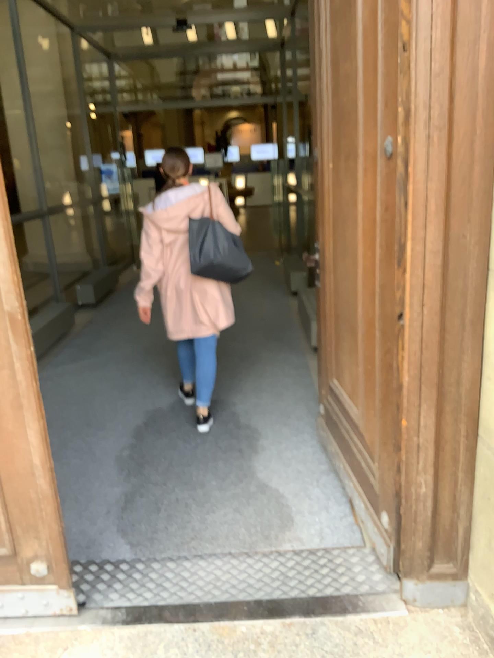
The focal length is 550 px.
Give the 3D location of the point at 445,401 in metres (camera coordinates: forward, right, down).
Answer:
(1.67, 0.59, 0.22)

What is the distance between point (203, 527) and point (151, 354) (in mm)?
2416

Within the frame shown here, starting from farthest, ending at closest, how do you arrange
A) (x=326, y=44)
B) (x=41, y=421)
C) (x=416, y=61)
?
(x=326, y=44)
(x=41, y=421)
(x=416, y=61)

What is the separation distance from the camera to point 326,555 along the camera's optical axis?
2162 mm

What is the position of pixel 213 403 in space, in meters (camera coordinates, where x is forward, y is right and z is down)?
(3.61, -0.22, 0.50)

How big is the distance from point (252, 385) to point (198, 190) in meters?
1.48

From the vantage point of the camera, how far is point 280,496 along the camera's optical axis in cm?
259

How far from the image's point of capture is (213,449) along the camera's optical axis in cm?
305

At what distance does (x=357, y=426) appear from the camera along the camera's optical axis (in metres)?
2.21

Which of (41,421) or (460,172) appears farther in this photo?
(41,421)

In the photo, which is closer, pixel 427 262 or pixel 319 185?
pixel 427 262

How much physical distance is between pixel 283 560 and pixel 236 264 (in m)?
1.44

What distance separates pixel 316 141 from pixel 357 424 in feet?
4.09

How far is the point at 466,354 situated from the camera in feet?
5.27

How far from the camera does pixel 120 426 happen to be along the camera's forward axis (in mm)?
3379

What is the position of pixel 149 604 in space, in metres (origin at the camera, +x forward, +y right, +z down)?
(1.94, -0.35, 0.97)

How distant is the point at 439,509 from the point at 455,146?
1.11m

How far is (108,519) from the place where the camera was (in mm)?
2479

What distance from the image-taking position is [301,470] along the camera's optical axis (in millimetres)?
2803

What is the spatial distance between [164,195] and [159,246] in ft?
0.95

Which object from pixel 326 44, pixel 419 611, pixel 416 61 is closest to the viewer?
pixel 416 61

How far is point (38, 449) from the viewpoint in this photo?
67.0 inches

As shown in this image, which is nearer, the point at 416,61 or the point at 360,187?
the point at 416,61
